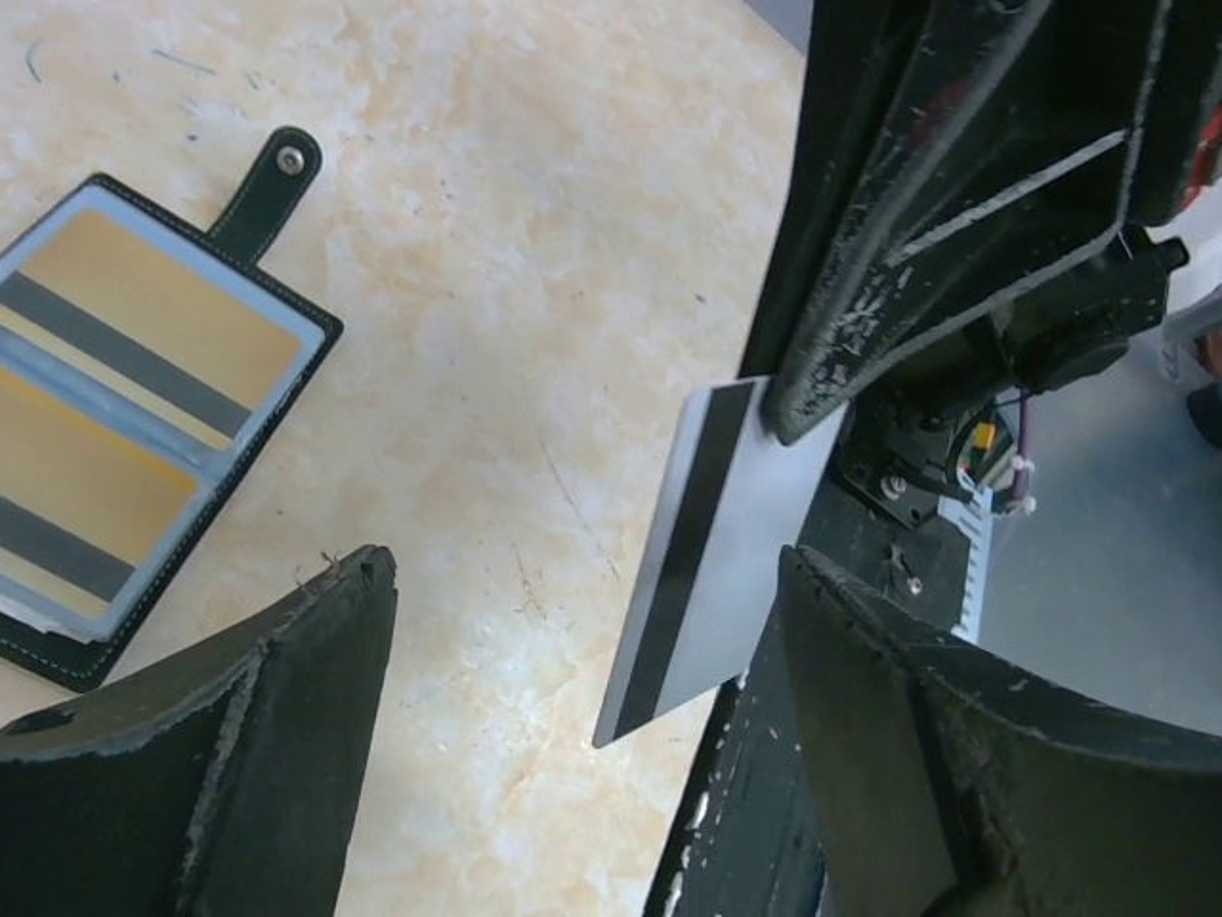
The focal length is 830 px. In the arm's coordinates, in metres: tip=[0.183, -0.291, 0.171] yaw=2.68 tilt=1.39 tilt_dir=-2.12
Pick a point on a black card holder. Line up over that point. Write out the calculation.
Black card holder: pixel (65, 660)
Where the gripper would land: (379, 722)
Gap right in the picture ≈ -0.094 m
Gap up in the picture ≈ 0.007 m
Picture right, in the arm's axes = (cos(yaw), sin(yaw)) = (cos(2.68), sin(2.68)) = (-0.895, 0.445)
Picture up, in the arm's axes = (-sin(yaw), cos(yaw)) = (-0.445, -0.895)
Move = gap right × picture right + gap up × picture up = -0.094 × (-0.895, 0.445) + 0.007 × (-0.445, -0.895) = (0.081, -0.048) m
Target = tip + move = (0.183, -0.291) + (0.081, -0.048) = (0.264, -0.339) m
Distance to move = √(0.081² + (-0.048)²) = 0.094 m
Lined up before moving (within 0.02 m)? 0.094 ≥ 0.02, so no
